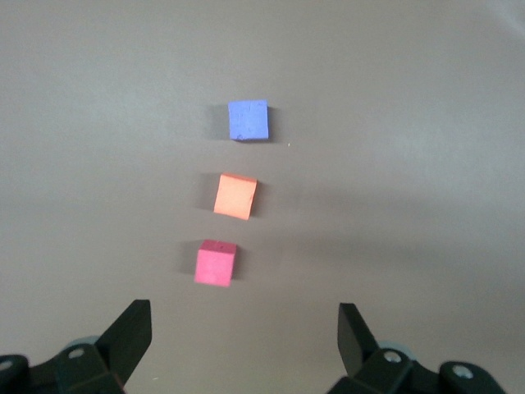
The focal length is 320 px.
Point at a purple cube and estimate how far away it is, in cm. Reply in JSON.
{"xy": [248, 121], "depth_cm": 50.5}
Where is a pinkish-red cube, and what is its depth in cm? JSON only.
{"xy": [215, 263], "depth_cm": 54.0}
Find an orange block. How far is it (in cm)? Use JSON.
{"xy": [235, 196], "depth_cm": 52.8}
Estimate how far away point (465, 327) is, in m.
0.633
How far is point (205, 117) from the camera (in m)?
0.559
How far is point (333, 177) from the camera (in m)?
0.581
